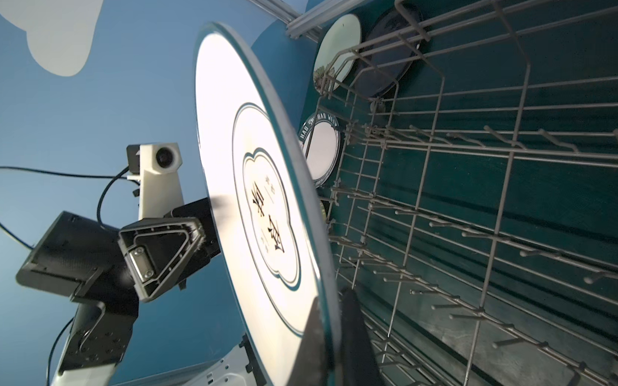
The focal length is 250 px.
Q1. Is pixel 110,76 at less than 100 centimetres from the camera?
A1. yes

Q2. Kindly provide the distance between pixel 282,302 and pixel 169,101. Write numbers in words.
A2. sixty-three centimetres

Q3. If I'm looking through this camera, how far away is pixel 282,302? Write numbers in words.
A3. sixteen centimetres

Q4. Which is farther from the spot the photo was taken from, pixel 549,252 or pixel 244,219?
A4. pixel 549,252

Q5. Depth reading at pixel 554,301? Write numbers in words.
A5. twenty-seven centimetres

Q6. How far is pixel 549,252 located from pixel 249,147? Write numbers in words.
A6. thirty-three centimetres

